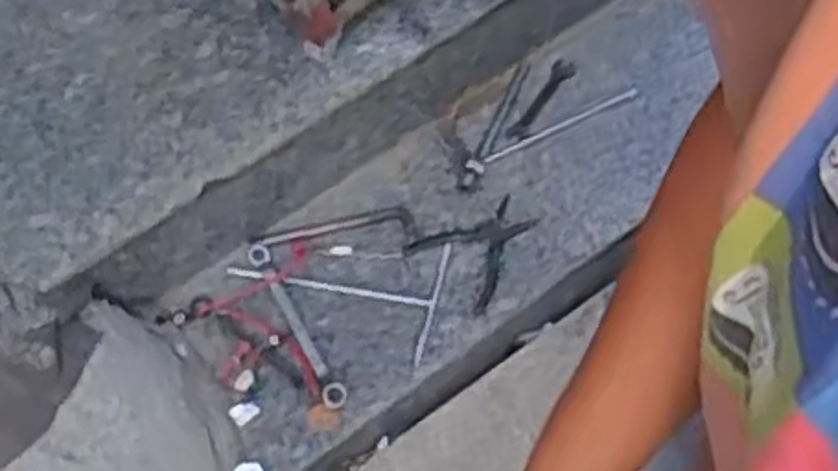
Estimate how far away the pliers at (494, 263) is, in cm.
147.6
